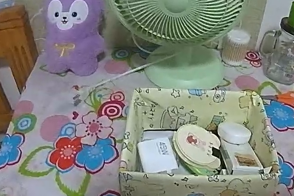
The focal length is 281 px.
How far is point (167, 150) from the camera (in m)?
0.382
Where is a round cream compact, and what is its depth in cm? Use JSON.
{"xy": [197, 147], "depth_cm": 41.2}
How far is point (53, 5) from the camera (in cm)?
49.9
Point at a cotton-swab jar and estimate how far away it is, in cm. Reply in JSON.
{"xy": [237, 47], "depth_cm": 60.4}
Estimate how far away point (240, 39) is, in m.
0.594
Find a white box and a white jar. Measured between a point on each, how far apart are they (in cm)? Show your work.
White box: pixel (156, 154), depth ≈ 37.7 cm
White jar: pixel (235, 136), depth ≈ 41.7 cm
Difference across the image ≈ 11.8 cm
Depth difference = 41.7 − 37.7 = 4.0 cm
Distance = √(difference across the image² + depth difference²) = √(11.8² + 4.0²) = 12.5 cm
